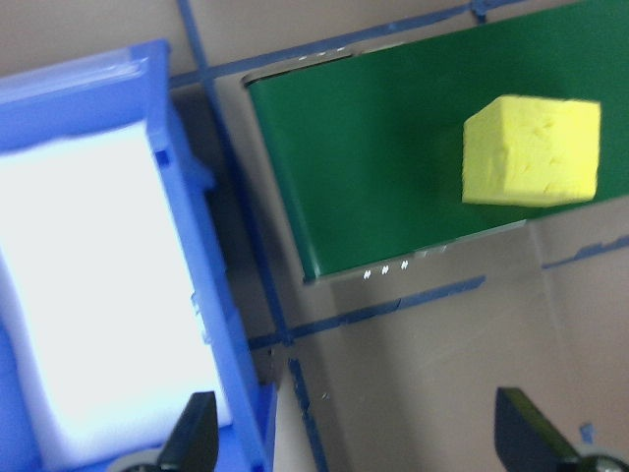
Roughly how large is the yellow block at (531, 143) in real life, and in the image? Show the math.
Real size ≈ 7.4 cm
Edges: (529, 207), (533, 97)
Size in the image = √((533 - 529)² + (207 - 97)²) = 110 px
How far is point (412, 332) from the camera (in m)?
0.39
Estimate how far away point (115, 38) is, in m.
0.38
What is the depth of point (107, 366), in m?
0.35
